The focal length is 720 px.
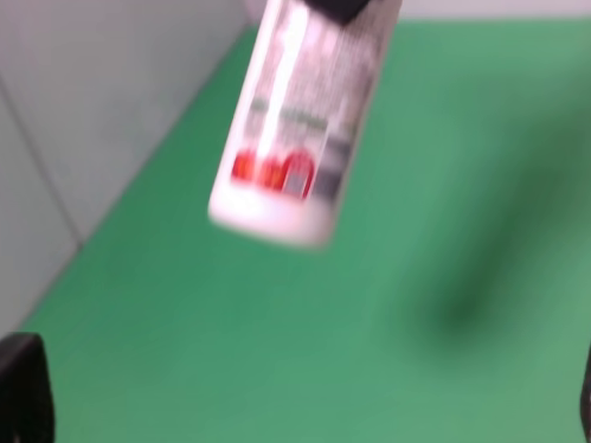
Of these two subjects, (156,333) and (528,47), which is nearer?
(156,333)

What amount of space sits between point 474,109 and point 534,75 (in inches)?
2.52

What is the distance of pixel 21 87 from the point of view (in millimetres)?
548

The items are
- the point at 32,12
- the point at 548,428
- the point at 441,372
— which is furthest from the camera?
the point at 32,12

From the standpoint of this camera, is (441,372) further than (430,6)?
No

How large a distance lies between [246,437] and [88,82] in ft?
1.141

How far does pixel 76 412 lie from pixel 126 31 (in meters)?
0.592

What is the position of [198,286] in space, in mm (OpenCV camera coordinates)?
(-68, 45, 503)

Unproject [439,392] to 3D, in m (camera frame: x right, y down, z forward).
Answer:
(0.079, 0.094, 0.400)

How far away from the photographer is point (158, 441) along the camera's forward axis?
0.410m

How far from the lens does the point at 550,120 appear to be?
22.00 inches

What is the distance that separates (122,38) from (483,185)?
1.118 feet

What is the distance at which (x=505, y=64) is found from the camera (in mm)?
623

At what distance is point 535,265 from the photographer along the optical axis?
1.504 feet

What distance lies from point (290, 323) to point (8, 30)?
0.301 m

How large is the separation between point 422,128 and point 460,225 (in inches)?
4.45

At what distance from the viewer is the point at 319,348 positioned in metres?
0.438

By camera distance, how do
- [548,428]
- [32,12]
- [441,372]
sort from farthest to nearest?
[32,12]
[441,372]
[548,428]

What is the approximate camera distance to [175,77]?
0.710 metres

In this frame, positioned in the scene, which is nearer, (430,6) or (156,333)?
(156,333)

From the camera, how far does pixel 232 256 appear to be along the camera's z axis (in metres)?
0.518

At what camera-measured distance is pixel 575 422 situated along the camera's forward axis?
91 millimetres

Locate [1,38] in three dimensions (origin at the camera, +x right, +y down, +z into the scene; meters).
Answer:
(-0.214, -0.133, 0.521)
